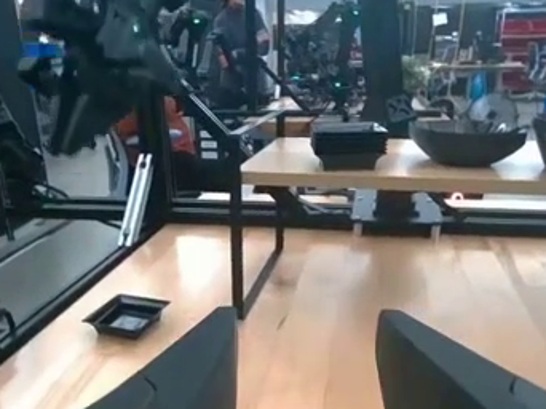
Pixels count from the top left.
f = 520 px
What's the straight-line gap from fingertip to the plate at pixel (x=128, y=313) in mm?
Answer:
Around 428mm.
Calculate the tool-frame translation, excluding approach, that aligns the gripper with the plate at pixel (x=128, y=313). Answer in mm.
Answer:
139mm left, 177mm down.
